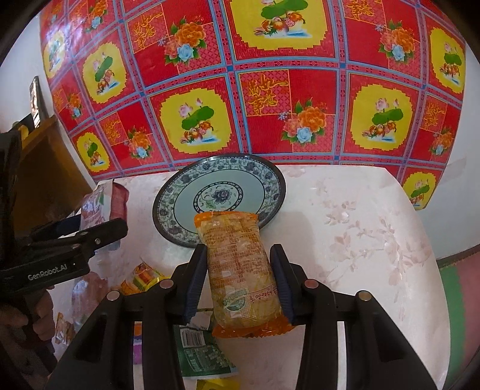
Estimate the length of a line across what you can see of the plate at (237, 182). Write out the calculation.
Actual span ≈ 17.5 cm
Edge pixels: (152, 216), (284, 178)
Span in the image = √((284 - 152)² + (216 - 178)²) = 137 px
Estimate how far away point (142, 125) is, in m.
0.272
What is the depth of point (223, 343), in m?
0.119
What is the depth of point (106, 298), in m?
0.058
